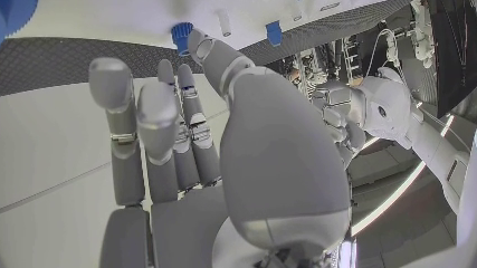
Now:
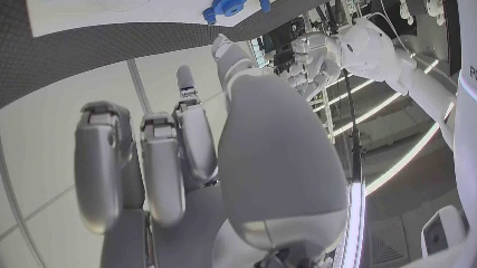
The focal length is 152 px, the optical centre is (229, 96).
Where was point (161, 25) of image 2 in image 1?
[97, 43]
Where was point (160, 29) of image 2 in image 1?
[98, 50]
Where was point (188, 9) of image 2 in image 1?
[139, 20]
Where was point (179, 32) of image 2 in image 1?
[137, 57]
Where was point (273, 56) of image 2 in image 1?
hidden
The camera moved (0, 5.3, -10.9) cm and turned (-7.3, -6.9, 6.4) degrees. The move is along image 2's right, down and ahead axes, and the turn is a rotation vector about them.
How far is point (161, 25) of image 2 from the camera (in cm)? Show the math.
Match in image 1: (97, 43)
Lens distortion: too large to triangulate
Estimated depth ≈ 21.8 cm
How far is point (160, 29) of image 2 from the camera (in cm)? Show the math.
Match in image 1: (98, 50)
Lens distortion: too large to triangulate
Estimated depth ≈ 23.1 cm
